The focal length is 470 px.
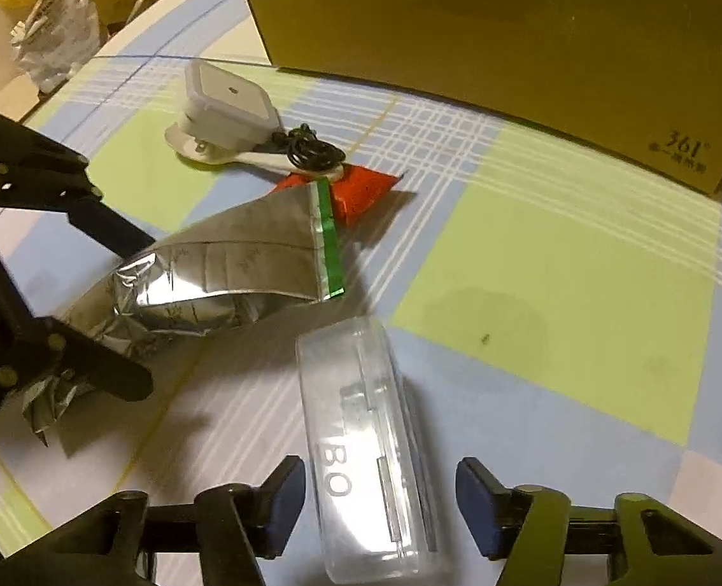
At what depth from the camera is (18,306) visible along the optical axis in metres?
0.130

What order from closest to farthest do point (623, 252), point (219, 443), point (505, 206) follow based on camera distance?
1. point (219, 443)
2. point (623, 252)
3. point (505, 206)

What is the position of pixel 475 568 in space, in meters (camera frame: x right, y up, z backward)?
(0.044, -0.104, -0.156)

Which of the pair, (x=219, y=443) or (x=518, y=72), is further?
(x=518, y=72)

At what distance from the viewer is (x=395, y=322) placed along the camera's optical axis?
21.8cm

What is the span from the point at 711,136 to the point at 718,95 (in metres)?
0.029

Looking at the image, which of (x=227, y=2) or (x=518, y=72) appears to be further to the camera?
(x=227, y=2)

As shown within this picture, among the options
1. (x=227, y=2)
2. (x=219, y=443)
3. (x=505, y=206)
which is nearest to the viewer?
(x=219, y=443)

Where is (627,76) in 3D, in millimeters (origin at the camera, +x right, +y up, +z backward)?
(138, 120, -206)

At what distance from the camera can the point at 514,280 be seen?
221 millimetres

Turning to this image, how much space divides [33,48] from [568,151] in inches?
49.62

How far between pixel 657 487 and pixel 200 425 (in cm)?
20.4

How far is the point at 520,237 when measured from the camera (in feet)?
0.765

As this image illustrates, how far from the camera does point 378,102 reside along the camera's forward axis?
31.0 cm

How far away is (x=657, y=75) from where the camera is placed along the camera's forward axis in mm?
194

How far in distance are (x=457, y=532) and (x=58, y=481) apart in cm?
19.9

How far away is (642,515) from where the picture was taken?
0.225 feet

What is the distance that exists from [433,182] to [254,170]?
0.366 feet

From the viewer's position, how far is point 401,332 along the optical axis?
0.214m

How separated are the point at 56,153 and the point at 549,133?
0.918 ft

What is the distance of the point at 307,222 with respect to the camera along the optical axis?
0.667 feet

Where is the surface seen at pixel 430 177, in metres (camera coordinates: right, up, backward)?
(0.039, 0.066, -0.265)

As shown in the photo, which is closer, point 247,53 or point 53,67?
point 247,53
